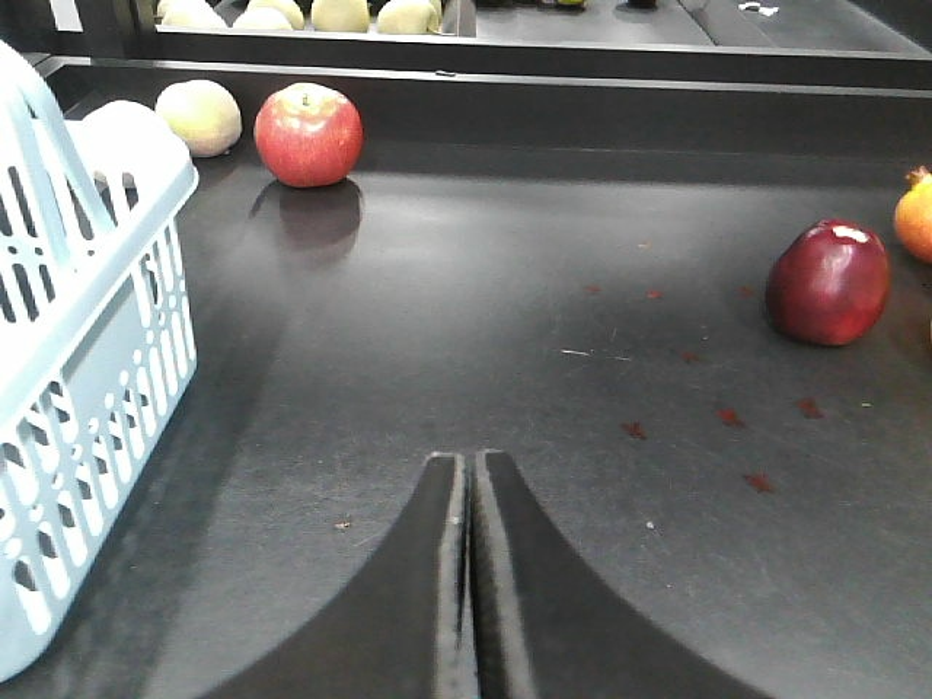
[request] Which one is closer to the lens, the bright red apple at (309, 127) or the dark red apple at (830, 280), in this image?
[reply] the dark red apple
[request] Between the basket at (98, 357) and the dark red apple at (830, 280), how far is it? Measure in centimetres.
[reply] about 44.4 centimetres
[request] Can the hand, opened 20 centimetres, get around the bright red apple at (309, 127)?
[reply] yes
